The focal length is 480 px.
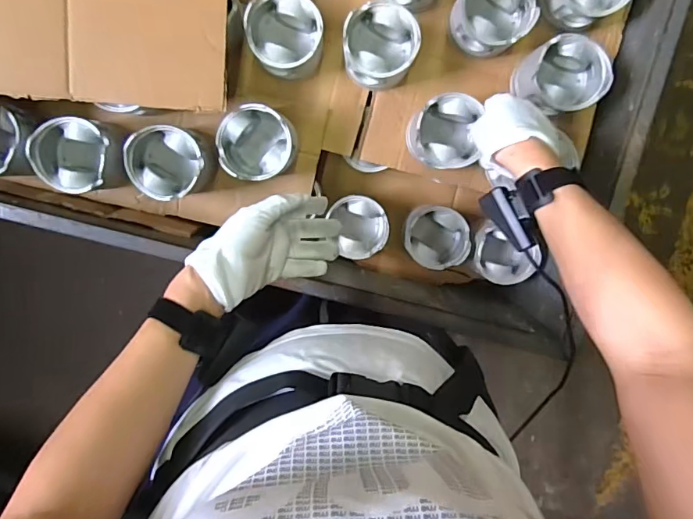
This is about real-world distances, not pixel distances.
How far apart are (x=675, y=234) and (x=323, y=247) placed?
1.147m

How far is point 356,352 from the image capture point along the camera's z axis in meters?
0.424

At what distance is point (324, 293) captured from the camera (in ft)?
1.969

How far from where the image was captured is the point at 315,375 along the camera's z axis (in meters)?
0.396

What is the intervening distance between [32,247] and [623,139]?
1562mm

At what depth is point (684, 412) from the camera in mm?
295

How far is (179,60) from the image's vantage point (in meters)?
0.549

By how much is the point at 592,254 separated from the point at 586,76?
336mm

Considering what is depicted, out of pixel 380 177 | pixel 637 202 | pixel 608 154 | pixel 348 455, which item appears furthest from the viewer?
pixel 637 202

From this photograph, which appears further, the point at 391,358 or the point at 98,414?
the point at 391,358

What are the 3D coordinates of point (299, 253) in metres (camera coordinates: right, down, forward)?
(-0.053, -0.009, 0.545)

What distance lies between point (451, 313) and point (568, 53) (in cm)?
35.6

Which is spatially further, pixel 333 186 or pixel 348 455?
pixel 333 186

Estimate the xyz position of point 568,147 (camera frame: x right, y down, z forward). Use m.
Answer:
(0.273, -0.140, 0.580)

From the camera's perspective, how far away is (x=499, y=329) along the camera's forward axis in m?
0.619

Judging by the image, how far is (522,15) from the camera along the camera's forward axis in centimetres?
58.8

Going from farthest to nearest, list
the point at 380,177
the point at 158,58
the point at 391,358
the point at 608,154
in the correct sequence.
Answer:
1. the point at 380,177
2. the point at 608,154
3. the point at 158,58
4. the point at 391,358

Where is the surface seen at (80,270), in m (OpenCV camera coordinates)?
(-0.837, 0.028, 1.513)

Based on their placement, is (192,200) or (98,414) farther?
(192,200)

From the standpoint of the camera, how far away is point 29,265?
145.4 centimetres

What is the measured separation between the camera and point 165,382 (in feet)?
1.324

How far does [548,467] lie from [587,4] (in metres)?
1.194

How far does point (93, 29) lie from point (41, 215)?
232 mm
